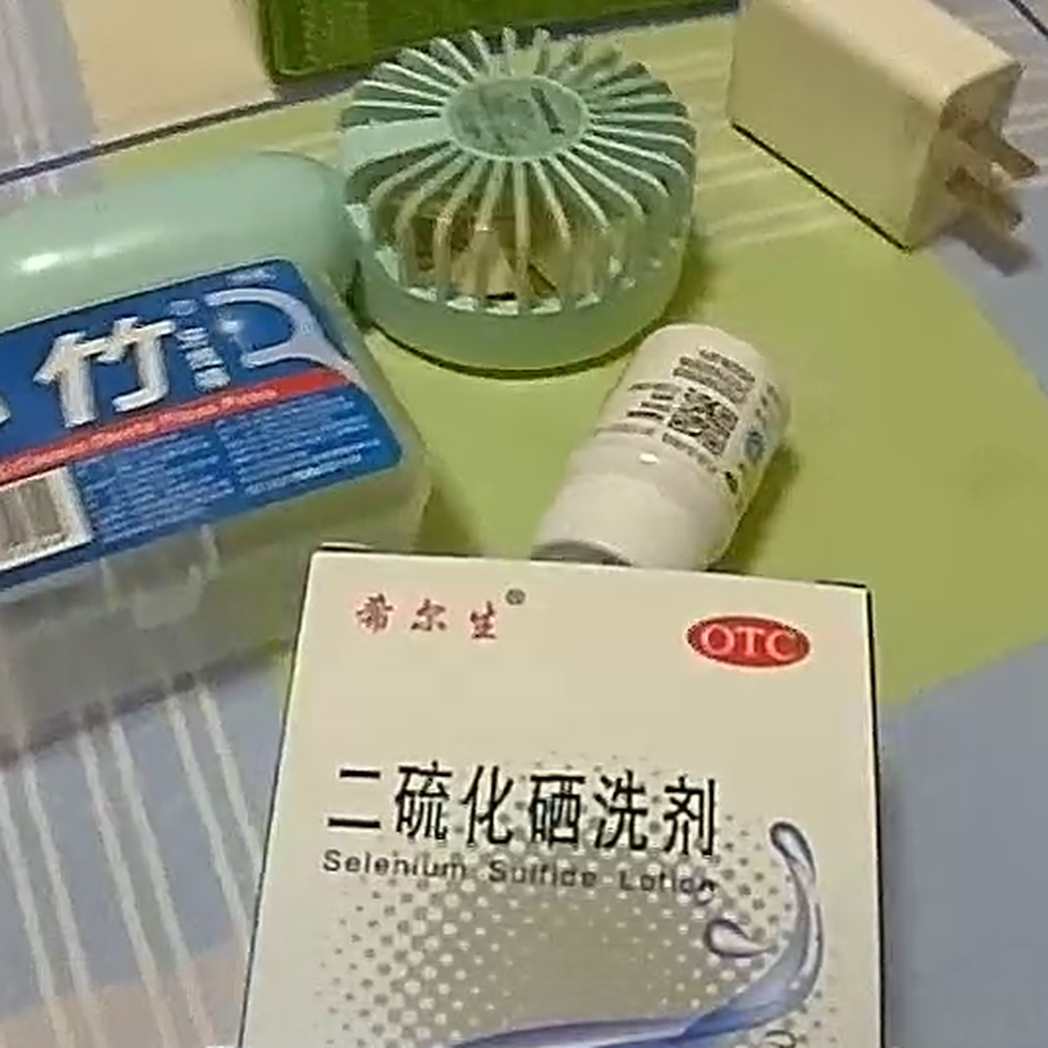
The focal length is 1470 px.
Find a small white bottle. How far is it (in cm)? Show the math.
Pixel: (669, 445)
Edges: (594, 424), (748, 510)
Apparent span = √((748 − 594)² + (510 − 424)²) = 176 px
True span ≈ 2.6 cm
Distance = focal length × true span / apparent span = 1470 × 2.6 / 176 = 21.7 cm
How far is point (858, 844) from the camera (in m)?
0.141
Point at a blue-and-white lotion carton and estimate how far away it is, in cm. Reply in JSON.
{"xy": [569, 972], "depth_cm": 13.4}
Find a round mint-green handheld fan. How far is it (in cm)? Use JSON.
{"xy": [518, 207], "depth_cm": 22.7}
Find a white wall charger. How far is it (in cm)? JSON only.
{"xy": [873, 89], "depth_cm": 25.0}
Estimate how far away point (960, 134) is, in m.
0.251
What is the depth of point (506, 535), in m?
0.233
